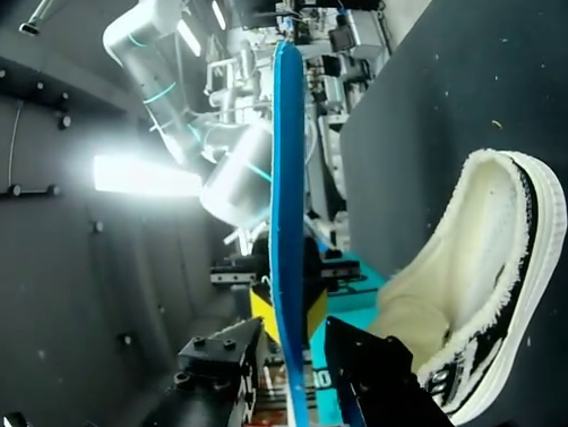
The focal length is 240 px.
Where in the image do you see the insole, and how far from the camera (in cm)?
(287, 184), 8.1 cm

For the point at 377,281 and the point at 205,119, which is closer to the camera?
the point at 377,281

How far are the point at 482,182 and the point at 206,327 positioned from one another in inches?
190.58

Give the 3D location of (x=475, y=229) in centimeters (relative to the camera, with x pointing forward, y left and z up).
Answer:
(13.0, -13.6, -0.8)

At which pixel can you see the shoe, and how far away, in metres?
(491, 275), 0.125 metres

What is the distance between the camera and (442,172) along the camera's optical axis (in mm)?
210

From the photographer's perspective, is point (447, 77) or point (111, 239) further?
point (111, 239)

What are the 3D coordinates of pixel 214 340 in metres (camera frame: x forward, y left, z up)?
(0.079, 0.027, -0.047)

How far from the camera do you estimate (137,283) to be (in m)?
2.654

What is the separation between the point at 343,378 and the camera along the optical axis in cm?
6.8

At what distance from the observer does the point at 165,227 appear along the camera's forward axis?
3439 millimetres

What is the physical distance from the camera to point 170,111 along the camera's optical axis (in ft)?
1.797

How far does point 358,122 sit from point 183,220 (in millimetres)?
4002

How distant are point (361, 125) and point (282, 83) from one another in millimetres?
456

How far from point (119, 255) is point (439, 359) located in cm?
312.4

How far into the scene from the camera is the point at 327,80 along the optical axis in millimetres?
2675

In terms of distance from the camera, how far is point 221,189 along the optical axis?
35.1 centimetres

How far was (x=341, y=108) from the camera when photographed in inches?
110.82

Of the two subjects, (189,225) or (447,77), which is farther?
(189,225)
